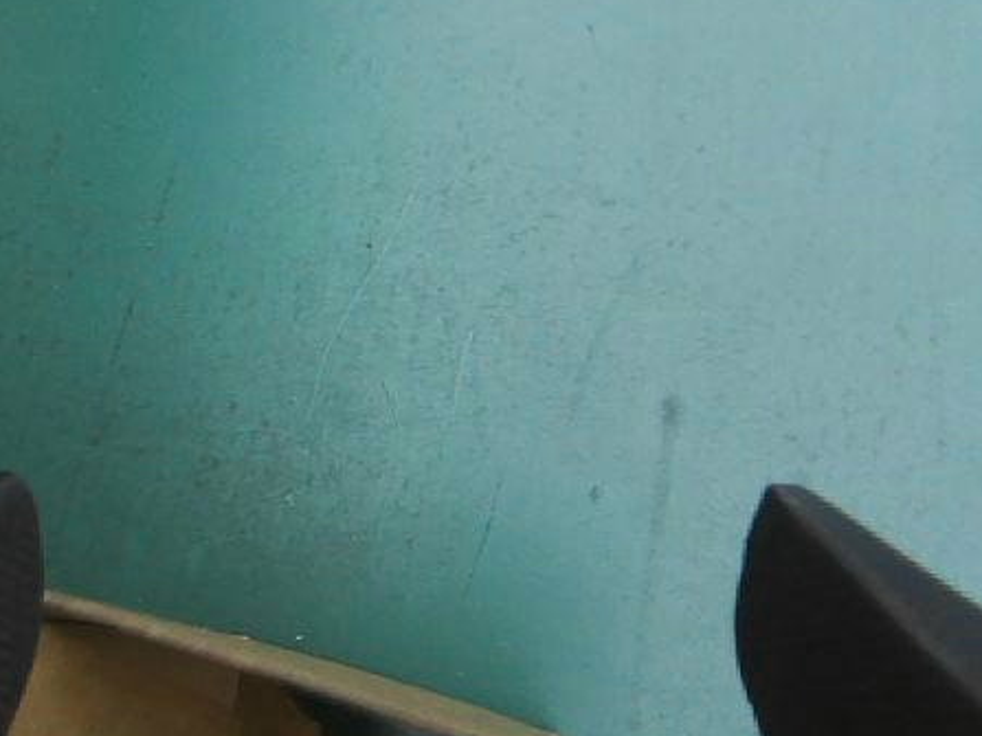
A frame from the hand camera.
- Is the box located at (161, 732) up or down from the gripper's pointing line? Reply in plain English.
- Shift down.
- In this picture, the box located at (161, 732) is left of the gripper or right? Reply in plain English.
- Looks like left.
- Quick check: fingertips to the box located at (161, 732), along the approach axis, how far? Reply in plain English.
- It's 16.7 centimetres.
